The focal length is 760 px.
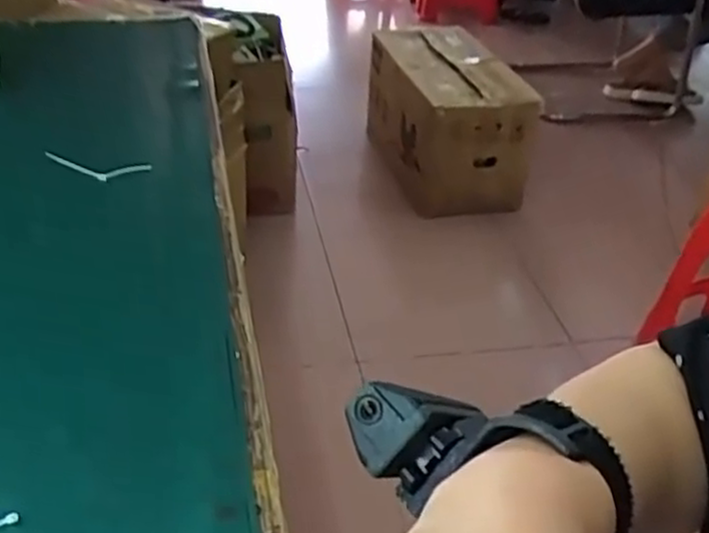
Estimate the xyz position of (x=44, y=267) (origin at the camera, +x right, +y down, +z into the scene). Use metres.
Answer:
(-0.222, 0.000, 0.541)

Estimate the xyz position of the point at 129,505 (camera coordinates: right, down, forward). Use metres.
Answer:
(-0.109, 0.116, 0.368)

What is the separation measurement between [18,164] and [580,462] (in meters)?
0.55

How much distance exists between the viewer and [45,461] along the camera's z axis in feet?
1.28

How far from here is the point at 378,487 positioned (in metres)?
1.66

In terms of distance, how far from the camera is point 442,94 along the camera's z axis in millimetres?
2057

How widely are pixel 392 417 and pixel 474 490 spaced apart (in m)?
0.05

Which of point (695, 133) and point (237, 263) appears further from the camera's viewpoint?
point (695, 133)

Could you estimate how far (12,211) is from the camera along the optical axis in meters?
0.58

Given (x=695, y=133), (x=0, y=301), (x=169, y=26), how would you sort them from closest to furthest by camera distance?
(x=0, y=301), (x=169, y=26), (x=695, y=133)

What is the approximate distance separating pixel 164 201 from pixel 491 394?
3.832 ft

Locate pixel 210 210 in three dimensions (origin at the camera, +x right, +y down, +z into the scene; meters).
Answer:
(-0.113, -0.044, 0.594)

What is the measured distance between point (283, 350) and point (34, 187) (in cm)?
99.5

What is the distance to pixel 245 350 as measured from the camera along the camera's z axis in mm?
466

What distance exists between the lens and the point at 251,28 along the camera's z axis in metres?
1.78

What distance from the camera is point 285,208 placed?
2118 millimetres

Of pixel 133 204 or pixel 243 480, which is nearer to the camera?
pixel 243 480

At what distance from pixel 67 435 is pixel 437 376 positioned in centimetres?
126.8

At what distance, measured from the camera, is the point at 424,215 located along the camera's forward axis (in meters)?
2.06

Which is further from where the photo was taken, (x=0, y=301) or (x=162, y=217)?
(x=162, y=217)

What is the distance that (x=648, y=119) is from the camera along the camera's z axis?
2735mm

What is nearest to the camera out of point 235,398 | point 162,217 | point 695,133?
point 235,398

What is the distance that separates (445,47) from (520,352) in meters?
0.94
